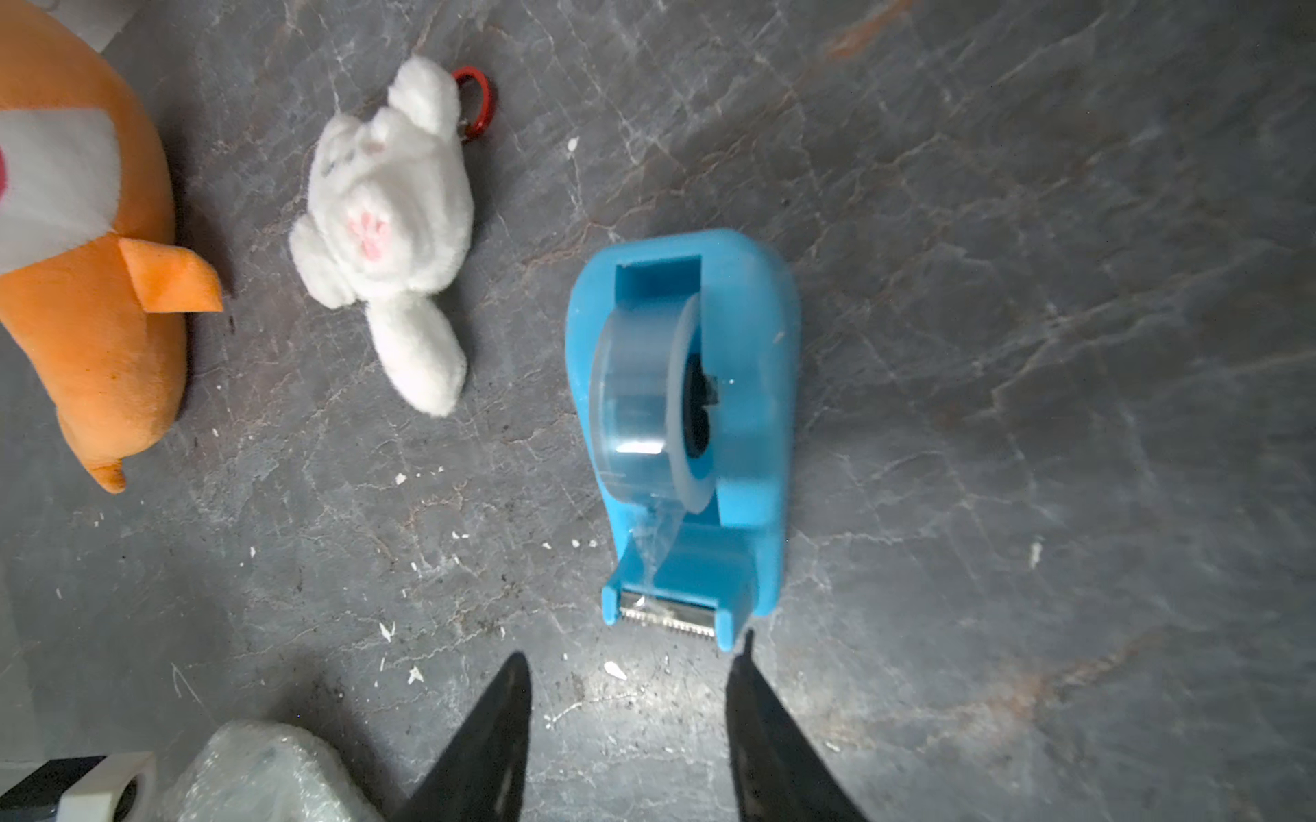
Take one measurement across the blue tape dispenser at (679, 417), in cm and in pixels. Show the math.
Actual span ≈ 9.0 cm
Edge pixels: (673, 627), (685, 234)
Span in pixels = √((685 - 673)² + (627 - 234)²) = 393 px
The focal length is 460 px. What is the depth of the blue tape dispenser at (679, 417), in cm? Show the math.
Distance = focal length × actual span / span in pixels = 460 × 9.0 / 393 = 10.5 cm
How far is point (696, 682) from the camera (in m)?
0.160
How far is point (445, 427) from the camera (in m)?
0.197
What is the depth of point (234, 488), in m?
0.271
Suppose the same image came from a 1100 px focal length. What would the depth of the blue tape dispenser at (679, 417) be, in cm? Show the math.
Distance = focal length × actual span / span in pixels = 1100 × 9.0 / 393 = 25.2 cm
